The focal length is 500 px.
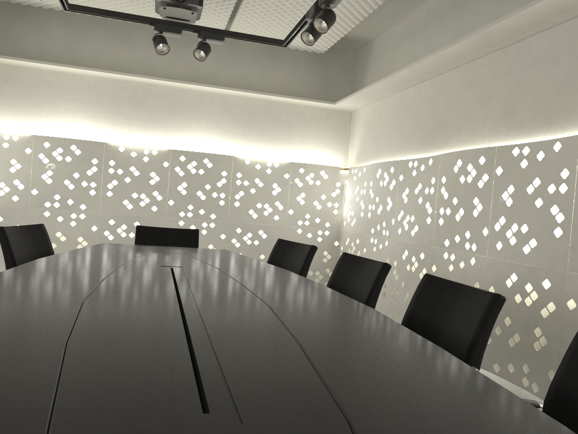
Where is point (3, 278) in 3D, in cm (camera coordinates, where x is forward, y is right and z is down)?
(161, -92, 20)

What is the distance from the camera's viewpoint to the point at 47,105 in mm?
4597

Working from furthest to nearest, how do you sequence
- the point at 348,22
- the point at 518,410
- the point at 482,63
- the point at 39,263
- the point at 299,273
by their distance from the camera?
the point at 348,22 → the point at 482,63 → the point at 299,273 → the point at 39,263 → the point at 518,410

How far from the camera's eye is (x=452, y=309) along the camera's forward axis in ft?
5.37

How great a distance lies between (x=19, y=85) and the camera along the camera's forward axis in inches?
178

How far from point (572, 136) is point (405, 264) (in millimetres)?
1691

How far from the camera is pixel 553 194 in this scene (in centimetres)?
249

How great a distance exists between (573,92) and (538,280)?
95cm

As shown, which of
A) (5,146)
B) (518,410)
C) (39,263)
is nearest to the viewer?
(518,410)

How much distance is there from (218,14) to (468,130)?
2232 millimetres

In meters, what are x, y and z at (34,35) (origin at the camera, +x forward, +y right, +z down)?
(4.55, -2.31, -1.65)

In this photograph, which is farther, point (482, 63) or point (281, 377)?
point (482, 63)

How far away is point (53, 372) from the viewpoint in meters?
0.83

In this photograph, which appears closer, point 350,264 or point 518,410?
point 518,410

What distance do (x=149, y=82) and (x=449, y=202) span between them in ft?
9.87

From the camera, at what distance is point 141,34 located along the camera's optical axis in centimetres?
478

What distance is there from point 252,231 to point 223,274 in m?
2.91

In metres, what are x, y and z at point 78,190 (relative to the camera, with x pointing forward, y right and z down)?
(4.57, -1.92, -0.24)

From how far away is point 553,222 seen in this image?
2.47 m

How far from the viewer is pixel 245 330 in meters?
1.20

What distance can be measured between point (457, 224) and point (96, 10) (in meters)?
2.68

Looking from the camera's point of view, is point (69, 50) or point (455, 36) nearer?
point (455, 36)

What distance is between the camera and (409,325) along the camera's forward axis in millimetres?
1789
